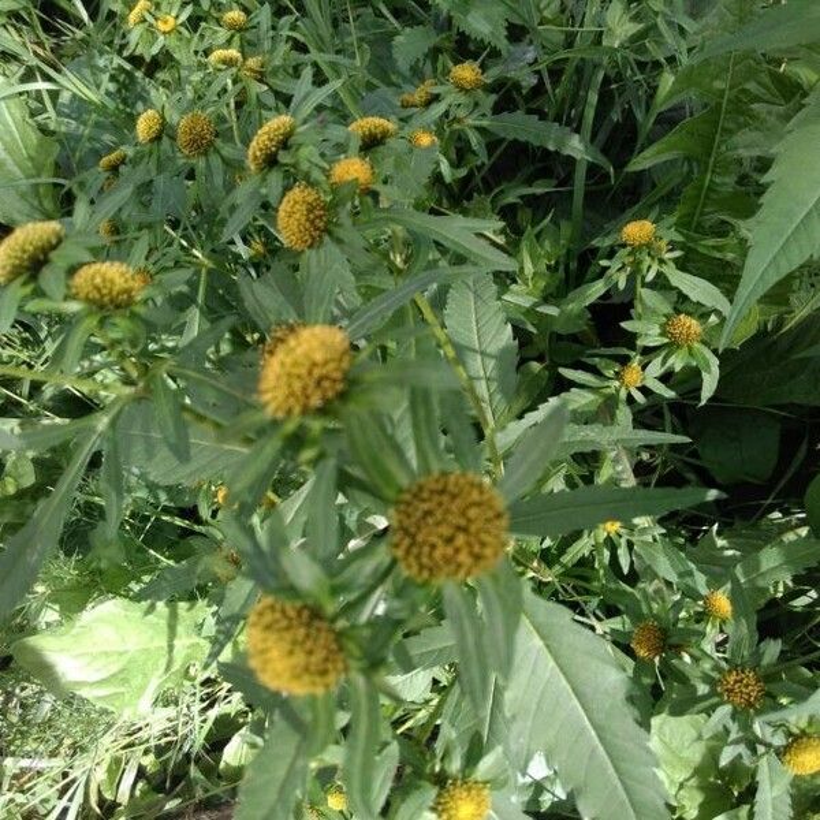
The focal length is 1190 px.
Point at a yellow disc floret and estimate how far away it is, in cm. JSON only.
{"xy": [448, 528], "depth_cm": 17.6}
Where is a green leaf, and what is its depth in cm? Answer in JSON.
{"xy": [600, 506], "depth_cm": 19.6}
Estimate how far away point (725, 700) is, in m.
0.245
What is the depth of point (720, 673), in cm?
25.2
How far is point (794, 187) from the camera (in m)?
0.233
